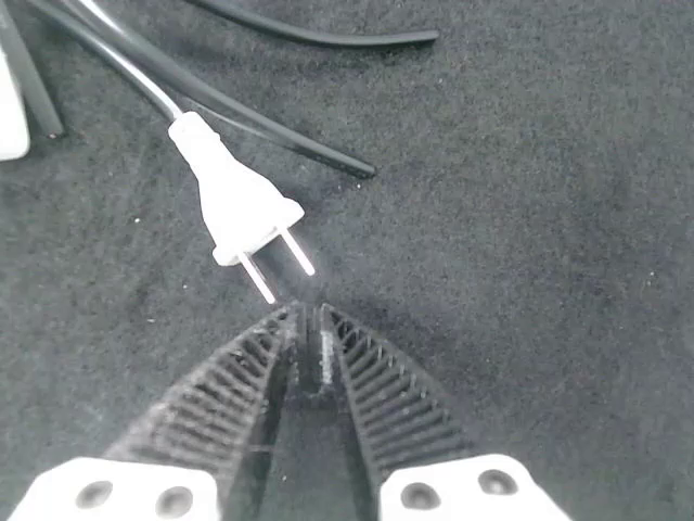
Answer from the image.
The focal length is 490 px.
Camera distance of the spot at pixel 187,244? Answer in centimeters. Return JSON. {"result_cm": 12.8}
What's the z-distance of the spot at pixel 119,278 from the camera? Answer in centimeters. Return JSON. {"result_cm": 12.6}
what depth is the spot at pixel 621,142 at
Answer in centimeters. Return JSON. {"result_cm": 14.8}
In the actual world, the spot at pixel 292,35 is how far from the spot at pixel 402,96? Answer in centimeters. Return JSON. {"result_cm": 3.4}
